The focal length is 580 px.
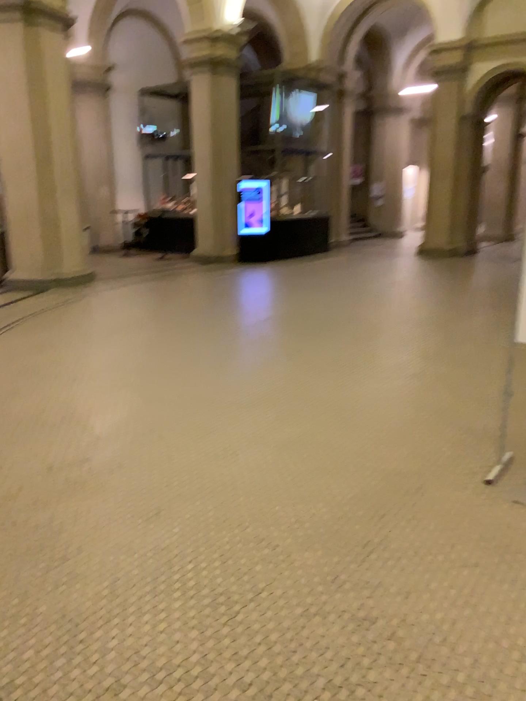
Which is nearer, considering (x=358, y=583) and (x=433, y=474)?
(x=358, y=583)

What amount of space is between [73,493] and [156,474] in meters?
0.43

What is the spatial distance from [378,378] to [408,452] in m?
1.30

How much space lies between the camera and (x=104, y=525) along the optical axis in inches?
105

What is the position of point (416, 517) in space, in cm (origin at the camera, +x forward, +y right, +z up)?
(272, 72, -82)

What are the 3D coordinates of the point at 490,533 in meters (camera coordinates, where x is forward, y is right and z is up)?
(2.60, 1.02, -0.86)

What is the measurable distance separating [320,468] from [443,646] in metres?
1.32

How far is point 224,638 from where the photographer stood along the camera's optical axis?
200 centimetres

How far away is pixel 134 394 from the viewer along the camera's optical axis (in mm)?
4359

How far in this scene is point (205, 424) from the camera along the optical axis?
380 centimetres

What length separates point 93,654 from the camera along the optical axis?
6.37 ft

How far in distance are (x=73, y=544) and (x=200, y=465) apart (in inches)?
34.5

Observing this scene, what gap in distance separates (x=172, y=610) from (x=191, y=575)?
204mm

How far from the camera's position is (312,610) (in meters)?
2.13

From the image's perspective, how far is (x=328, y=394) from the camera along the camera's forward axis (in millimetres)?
4328

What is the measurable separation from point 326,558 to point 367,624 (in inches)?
15.4

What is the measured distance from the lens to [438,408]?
4.03 meters

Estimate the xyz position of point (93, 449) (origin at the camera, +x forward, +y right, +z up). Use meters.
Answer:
(3.44, -1.00, -0.63)

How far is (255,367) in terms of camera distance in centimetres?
497
